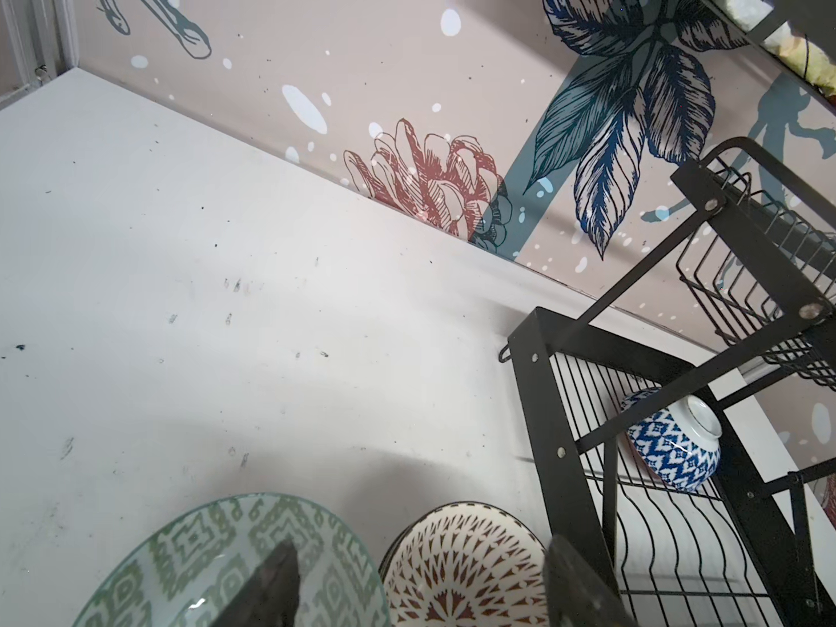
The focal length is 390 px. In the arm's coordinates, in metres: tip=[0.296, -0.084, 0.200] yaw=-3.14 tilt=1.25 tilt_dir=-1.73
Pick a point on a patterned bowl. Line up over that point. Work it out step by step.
Patterned bowl: pixel (674, 438)
Spot straight below the gripper: (304, 623)
Gap right in the image ≈ 0.360 m
Gap up in the image ≈ 0.172 m
Image right, in the arm's axes = (cos(yaw), sin(yaw)) = (cos(-3.14), sin(-3.14)) = (-1.000, -0.002)
Image up, in the arm's axes = (-sin(yaw), cos(yaw)) = (0.002, -1.000)
Move = gap right · image right + gap up · image up = 0.360 · (-1.000, -0.002) + 0.172 · (0.002, -1.000) = (-0.360, -0.173) m
New position = tip + move = (0.296, -0.084) + (-0.360, -0.173) = (-0.064, -0.257) m
Distance to move = √((-0.360)² + (-0.173)²) = 0.399 m
Already lined up (within 0.02 m)? 0.399 ≥ 0.02, so no
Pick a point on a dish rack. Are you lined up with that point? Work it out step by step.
Dish rack: pixel (712, 577)
Spot straight below the gripper: (304, 623)
Gap right in the image ≈ 0.397 m
Gap up in the image ≈ 0.063 m
Image right, in the arm's axes = (cos(yaw), sin(yaw)) = (cos(-3.14), sin(-3.14)) = (-1.000, -0.002)
Image up, in the arm's axes = (-sin(yaw), cos(yaw)) = (0.002, -1.000)
Move = gap right · image right + gap up · image up = 0.397 · (-1.000, -0.002) + 0.063 · (0.002, -1.000) = (-0.397, -0.064) m
New position = tip + move = (0.296, -0.084) + (-0.397, -0.064) = (-0.101, -0.148) m
Distance to move = √((-0.397)² + (-0.064)²) = 0.402 m
Lined up (within 0.02 m)? 0.402 ≥ 0.02, so no
